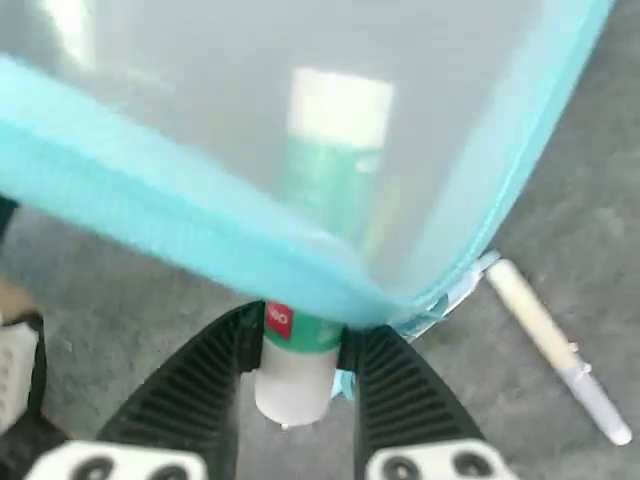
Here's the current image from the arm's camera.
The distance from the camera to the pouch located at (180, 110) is 19.5 cm.
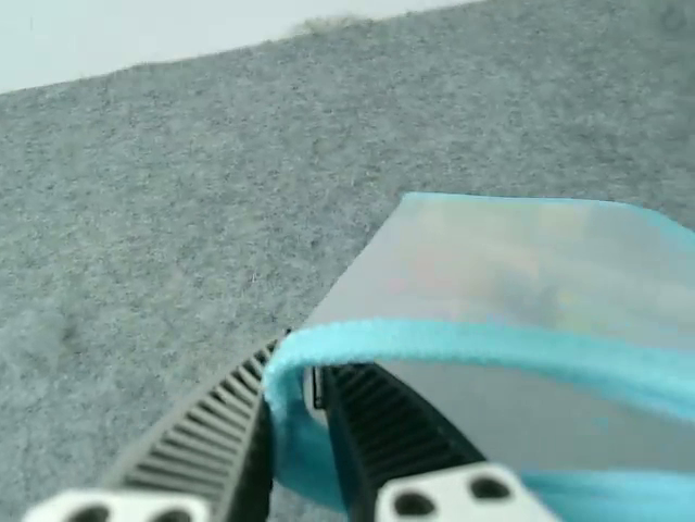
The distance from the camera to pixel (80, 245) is 30.5 cm.
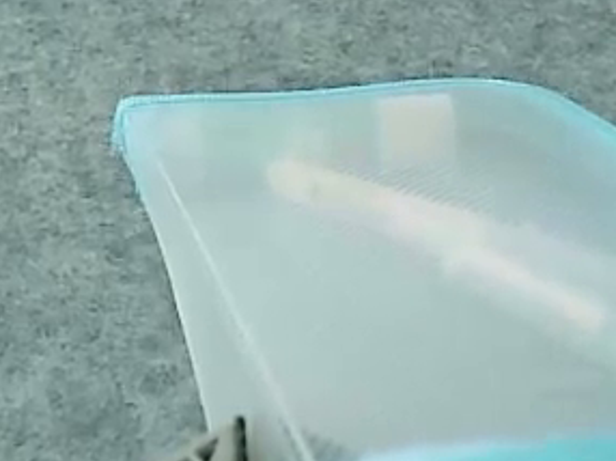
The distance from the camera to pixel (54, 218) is 27.9 cm.
